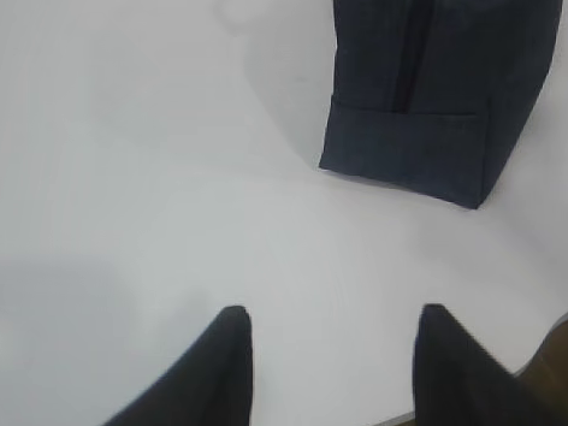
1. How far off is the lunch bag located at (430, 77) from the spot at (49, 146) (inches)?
About 13.3 inches apart.
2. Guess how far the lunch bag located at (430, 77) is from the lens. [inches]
Approximately 14.0 inches.
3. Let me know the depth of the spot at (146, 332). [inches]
Roughly 16.3 inches from the viewpoint.
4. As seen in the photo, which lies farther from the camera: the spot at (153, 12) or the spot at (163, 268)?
The spot at (153, 12) is further away.
